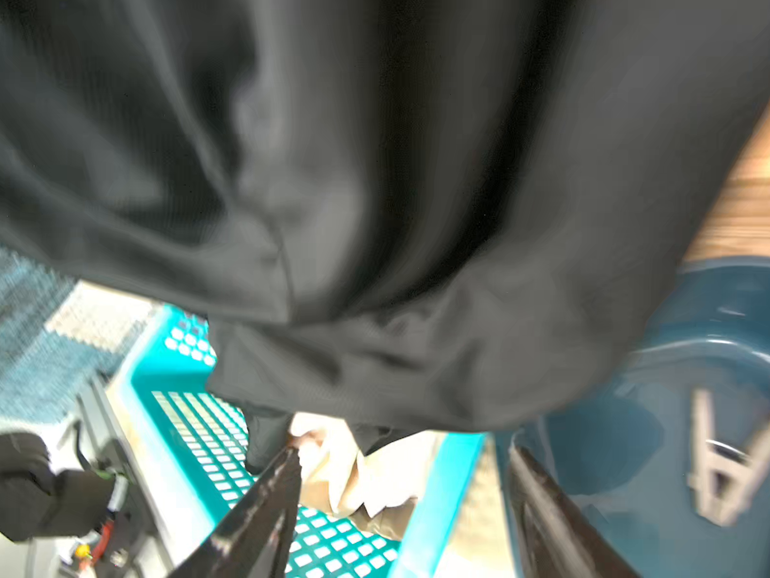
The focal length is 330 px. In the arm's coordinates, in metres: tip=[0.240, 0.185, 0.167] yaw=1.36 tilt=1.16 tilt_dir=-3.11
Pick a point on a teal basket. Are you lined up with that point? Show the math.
Teal basket: pixel (200, 426)
Spot straight below the gripper: (523, 511)
Offset right in the picture: about -0.247 m
Offset up in the picture: about 0.058 m
Picture right, in the arm's axes = (cos(yaw), sin(yaw)) = (cos(1.36), sin(1.36)) = (0.209, 0.978)
Picture up, in the arm's axes = (-sin(yaw), cos(yaw)) = (-0.978, 0.209)
Move = offset right * picture right + offset up * picture up = -0.247 * (0.209, 0.978) + 0.058 * (-0.978, 0.209) = (-0.108, -0.229) m
New position = tip + move = (0.240, 0.185) + (-0.108, -0.229) = (0.132, -0.044) m
Length of the move = sqrt((-0.108)^2 + (-0.229)^2) = 0.253 m
Lined up (within 0.02 m)? 0.253 >= 0.02, so no
